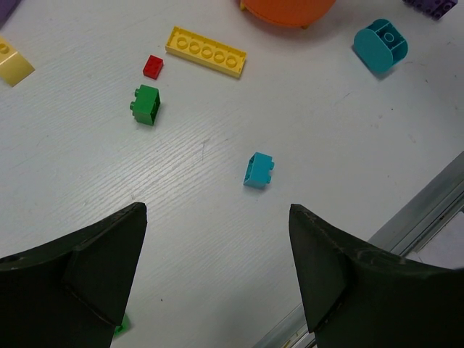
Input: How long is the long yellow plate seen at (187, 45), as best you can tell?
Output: approximately 9.6 cm
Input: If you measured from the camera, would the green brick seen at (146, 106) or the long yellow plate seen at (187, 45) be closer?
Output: the green brick
